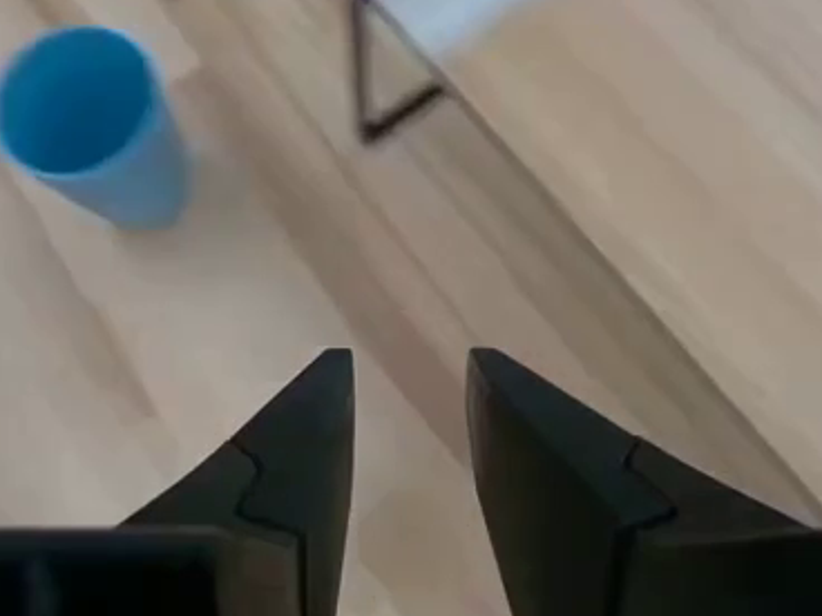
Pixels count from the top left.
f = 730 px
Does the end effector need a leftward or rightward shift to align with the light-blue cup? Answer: Left.
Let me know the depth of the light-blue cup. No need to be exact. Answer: Roughly 39cm.
